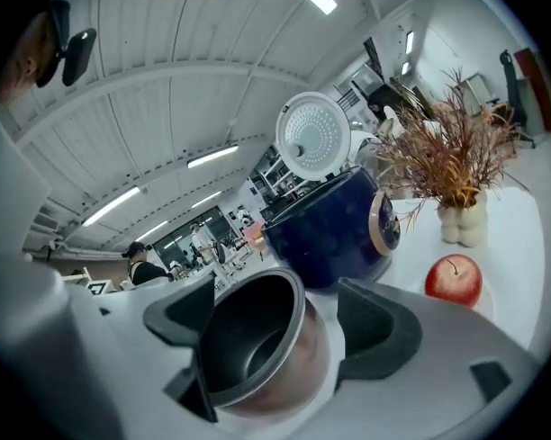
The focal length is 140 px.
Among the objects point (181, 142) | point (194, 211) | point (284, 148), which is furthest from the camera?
point (194, 211)

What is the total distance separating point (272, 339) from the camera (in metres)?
0.240

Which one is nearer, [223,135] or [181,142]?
[181,142]

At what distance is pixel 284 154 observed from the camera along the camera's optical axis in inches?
18.19

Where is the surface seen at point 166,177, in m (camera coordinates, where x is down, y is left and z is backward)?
(-0.933, 2.474, -2.498)

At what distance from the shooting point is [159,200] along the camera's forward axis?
3.033m

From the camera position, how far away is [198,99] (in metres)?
1.390

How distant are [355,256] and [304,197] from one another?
0.263 m

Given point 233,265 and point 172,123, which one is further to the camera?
point 233,265

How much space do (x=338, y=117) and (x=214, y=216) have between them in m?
5.464

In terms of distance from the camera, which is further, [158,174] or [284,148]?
[158,174]

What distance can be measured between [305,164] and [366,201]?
0.298 m

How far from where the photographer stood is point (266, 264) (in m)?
2.784

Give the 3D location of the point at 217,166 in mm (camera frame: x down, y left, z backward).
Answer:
(-1576, 1734, -3704)

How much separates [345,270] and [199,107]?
258.0 cm

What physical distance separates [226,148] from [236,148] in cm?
27.3

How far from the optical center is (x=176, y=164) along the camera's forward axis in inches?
90.02

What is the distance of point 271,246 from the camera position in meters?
0.267

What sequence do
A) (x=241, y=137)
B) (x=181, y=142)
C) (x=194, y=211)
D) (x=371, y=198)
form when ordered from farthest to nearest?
(x=194, y=211) > (x=241, y=137) > (x=181, y=142) > (x=371, y=198)

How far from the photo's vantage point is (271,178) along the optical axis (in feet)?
13.090

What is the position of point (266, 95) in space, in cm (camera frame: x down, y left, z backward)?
(-247.0, 16.7, -211.3)

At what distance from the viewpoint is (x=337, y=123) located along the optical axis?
0.281 meters

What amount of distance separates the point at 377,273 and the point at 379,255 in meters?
0.054
